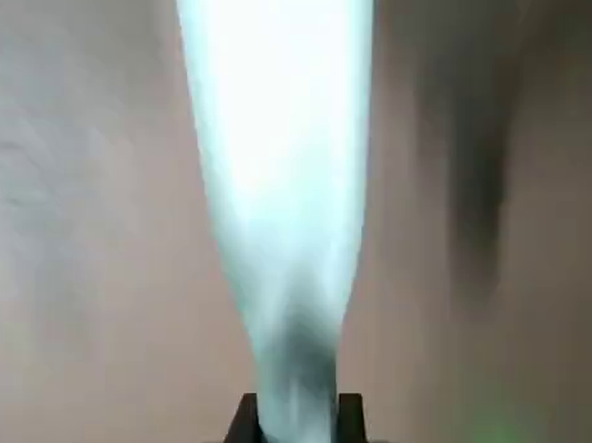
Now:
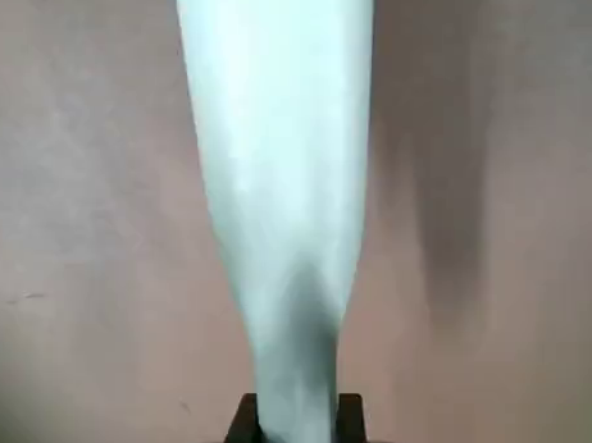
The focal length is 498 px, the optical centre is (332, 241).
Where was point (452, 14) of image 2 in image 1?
out of view
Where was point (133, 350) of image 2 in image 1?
out of view
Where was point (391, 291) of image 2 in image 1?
[156, 204]
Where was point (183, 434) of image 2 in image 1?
out of view
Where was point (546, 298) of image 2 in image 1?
hidden
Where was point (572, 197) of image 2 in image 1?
hidden
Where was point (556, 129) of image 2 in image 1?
hidden
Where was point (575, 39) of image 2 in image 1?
out of view
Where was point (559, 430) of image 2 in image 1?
[356, 369]
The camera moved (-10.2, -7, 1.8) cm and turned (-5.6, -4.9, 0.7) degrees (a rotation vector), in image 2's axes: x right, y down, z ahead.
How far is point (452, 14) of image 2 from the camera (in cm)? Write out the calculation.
Match in image 1: out of view, so can't triangulate
Estimated depth ≈ 18.3 cm
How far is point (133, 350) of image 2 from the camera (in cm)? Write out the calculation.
Match in image 1: out of view, so can't triangulate
Estimated depth ≈ 26.8 cm
